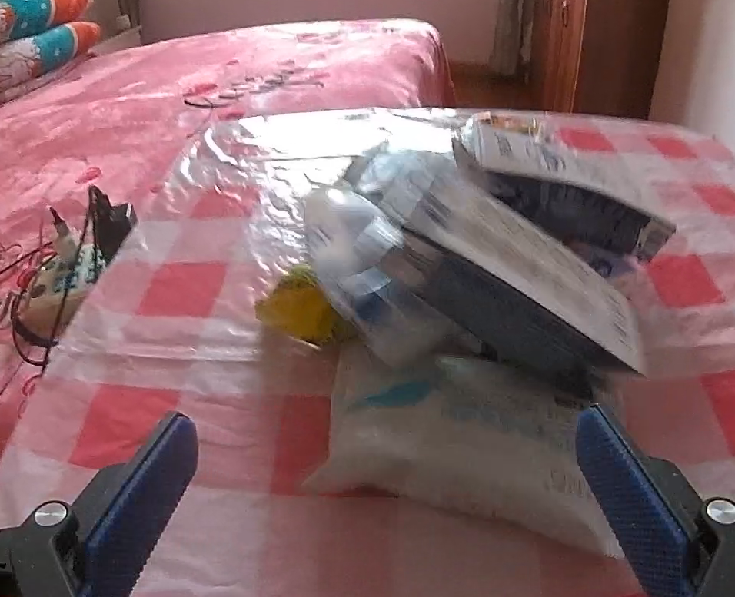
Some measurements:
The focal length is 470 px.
- Now determine: the white soft pack at (470, 456) or the yellow wrapper at (298, 311), which is farther from the camera?
- The yellow wrapper is further away.
- For this image, determine the depth of the bed at (161, 88).
- Approximately 1004 mm.
- Can you measure the yellow wrapper at (298, 311) to the bed at (161, 88)?
- About 1039 mm apart.
- Camera-to-grey-and-white carton at (517, 287) range?
- That's 180 mm.
